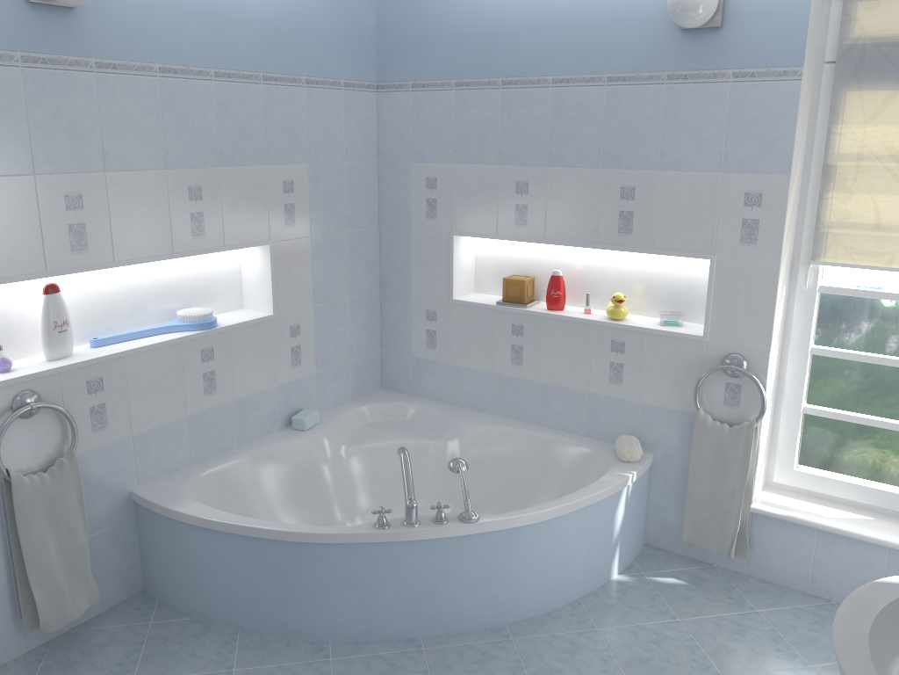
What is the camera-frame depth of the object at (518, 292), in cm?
376.8
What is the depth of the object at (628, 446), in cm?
339.0
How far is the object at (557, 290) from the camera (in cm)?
363.2
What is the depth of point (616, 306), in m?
3.432
